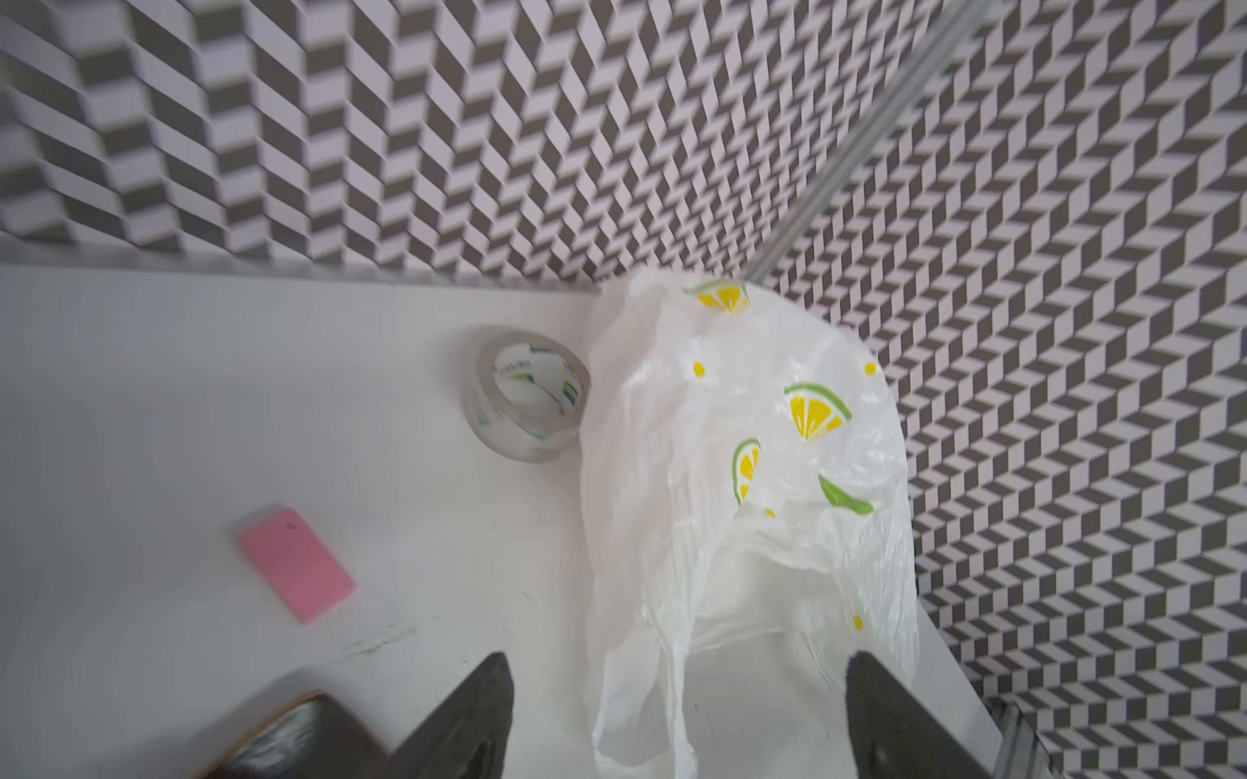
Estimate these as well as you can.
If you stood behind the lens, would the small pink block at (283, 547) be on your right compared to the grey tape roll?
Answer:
no
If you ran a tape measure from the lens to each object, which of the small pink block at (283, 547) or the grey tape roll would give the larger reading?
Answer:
the grey tape roll
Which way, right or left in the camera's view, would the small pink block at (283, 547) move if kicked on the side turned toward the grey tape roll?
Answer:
left
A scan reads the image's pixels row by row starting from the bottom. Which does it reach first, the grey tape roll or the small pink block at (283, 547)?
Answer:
the small pink block
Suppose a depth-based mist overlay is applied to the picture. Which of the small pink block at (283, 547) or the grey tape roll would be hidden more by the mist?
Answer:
the grey tape roll
